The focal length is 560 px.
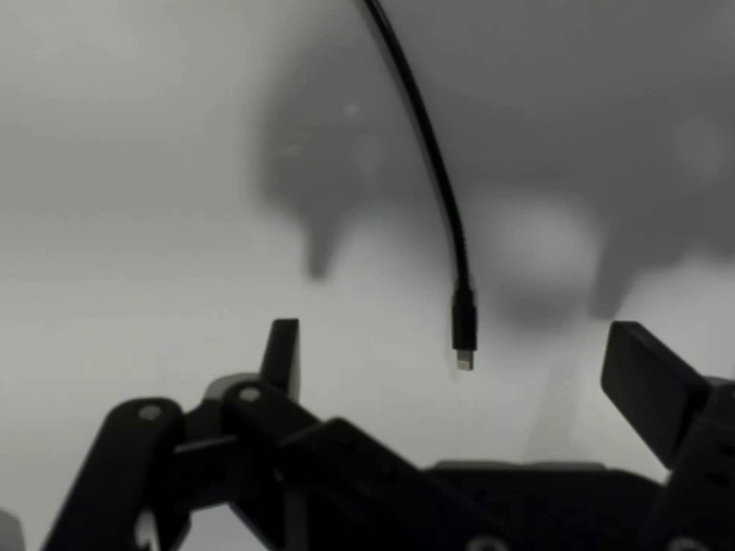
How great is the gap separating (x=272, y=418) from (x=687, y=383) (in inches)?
3.62

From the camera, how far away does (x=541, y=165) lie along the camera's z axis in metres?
0.180

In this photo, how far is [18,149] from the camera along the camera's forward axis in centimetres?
20.2

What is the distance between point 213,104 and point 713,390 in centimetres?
16.6

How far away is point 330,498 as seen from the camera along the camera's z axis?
0.085 m

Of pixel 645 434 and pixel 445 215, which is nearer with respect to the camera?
pixel 645 434

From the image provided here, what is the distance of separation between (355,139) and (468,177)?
0.039 metres

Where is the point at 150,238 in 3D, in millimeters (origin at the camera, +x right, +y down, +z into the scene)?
(-78, -13, 200)

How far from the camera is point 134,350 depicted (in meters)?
0.208

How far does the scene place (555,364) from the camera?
18.9 cm

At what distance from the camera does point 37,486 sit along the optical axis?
22.1 cm

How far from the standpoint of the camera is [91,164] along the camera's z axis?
199 mm

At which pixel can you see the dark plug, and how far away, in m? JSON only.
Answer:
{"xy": [465, 321], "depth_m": 0.182}

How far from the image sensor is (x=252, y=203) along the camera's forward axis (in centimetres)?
19.4

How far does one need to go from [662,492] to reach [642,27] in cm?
14.5

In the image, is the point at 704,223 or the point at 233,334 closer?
the point at 704,223

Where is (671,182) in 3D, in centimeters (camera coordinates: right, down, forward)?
(9.4, -2.9, 17.7)

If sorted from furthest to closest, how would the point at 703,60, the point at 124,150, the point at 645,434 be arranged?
the point at 124,150, the point at 703,60, the point at 645,434
